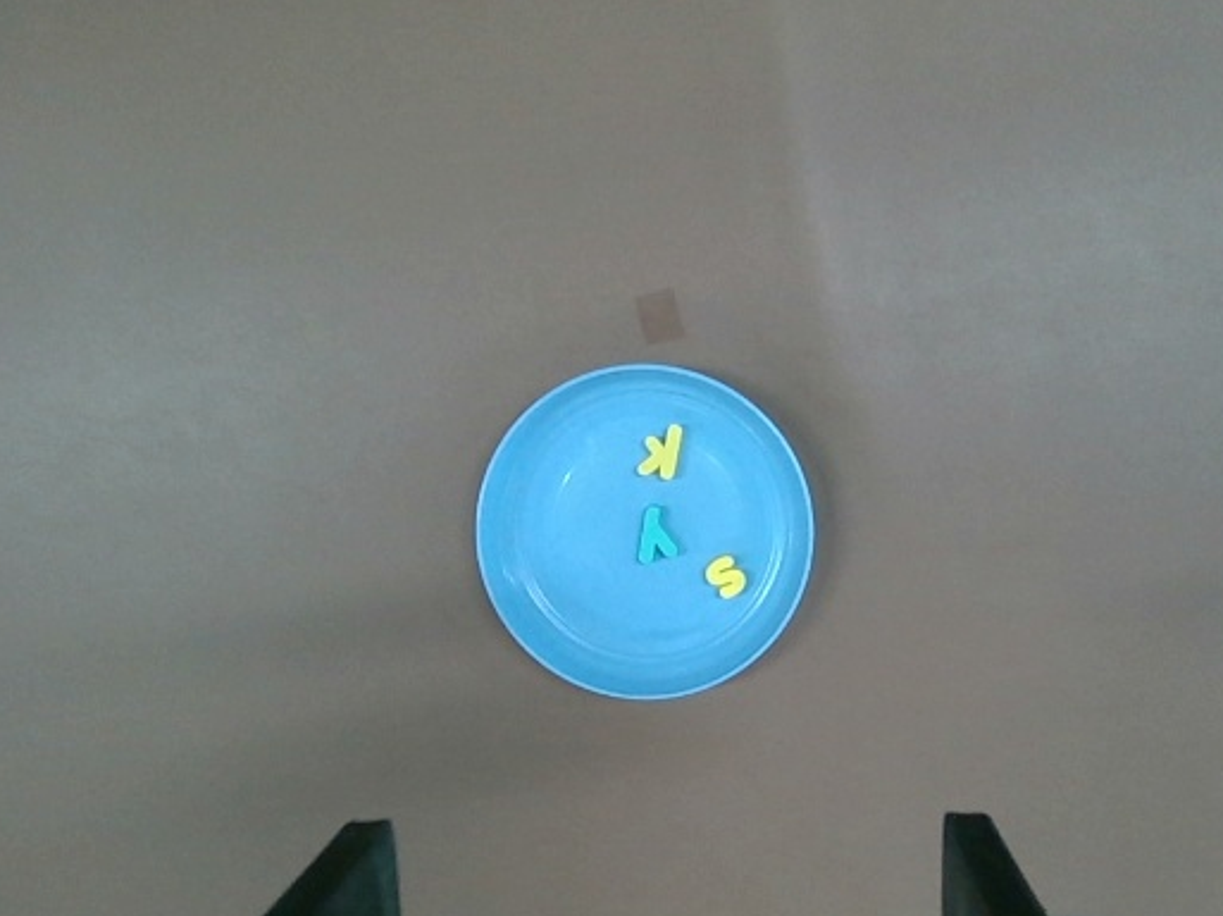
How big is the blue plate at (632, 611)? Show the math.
Real span ≈ 19.7 cm
Opposite edges: (477, 531), (811, 531)
Span in the image = 811 - 477 = 334 px
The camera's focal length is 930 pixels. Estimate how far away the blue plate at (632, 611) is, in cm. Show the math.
Depth = focal length · real span / span in the image = 930 · 19.7 / 334 = 54.9 cm
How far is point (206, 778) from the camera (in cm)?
58.1
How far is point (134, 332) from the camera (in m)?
0.560
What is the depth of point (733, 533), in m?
0.559
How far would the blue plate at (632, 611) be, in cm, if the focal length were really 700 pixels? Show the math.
Depth = focal length · real span / span in the image = 700 · 19.7 / 334 = 41.3 cm
